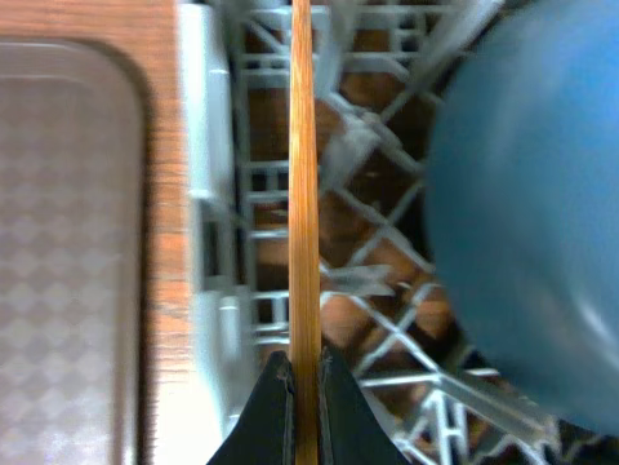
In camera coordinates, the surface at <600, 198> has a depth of 135 millimetres.
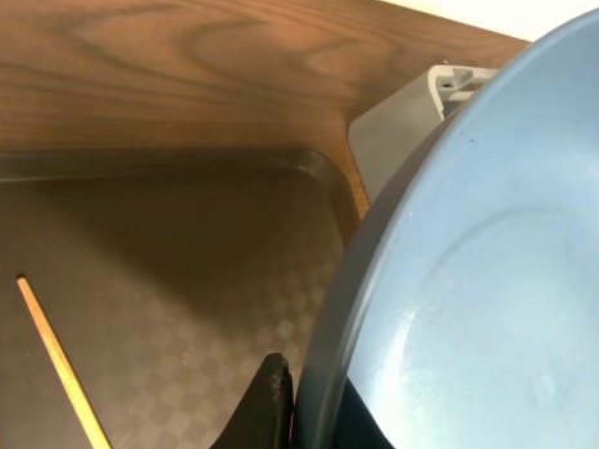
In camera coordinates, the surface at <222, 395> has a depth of 274 millimetres.
